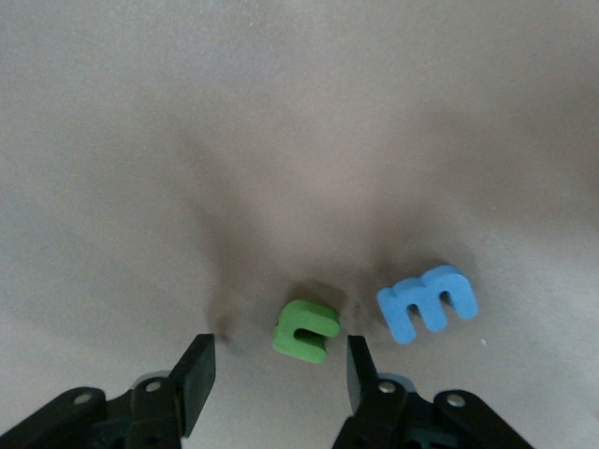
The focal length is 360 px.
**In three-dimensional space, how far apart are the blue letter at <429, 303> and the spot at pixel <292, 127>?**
around 85 millimetres

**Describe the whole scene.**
Two black gripper fingers reach in from the bottom of the view, over a plain, pale greyish-beige surface. A green toy letter lies just beyond the gap between the fingers, and a blue one shaped like an m lies to its right. Soft shadows fall across the middle of the surface, and the rest of it is mostly empty.

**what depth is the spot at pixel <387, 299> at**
around 141 millimetres

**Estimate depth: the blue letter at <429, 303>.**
around 142 millimetres

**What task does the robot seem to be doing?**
Probably picking up toy letters

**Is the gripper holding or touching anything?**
No, its jaws are open and it doesn't appear to be holding anything.

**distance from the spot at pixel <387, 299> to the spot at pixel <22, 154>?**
around 146 millimetres

